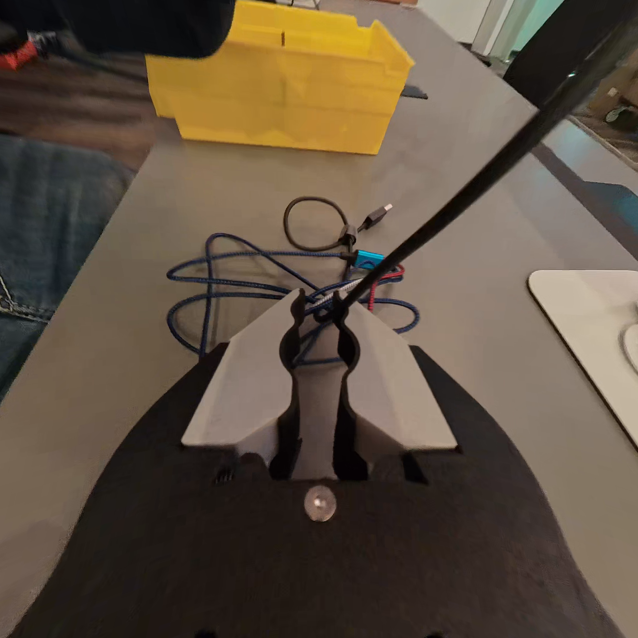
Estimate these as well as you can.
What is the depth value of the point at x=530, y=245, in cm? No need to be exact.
approx. 31 centimeters
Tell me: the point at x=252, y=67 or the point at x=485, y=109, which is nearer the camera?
the point at x=252, y=67
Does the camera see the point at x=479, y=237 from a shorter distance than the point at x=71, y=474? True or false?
false
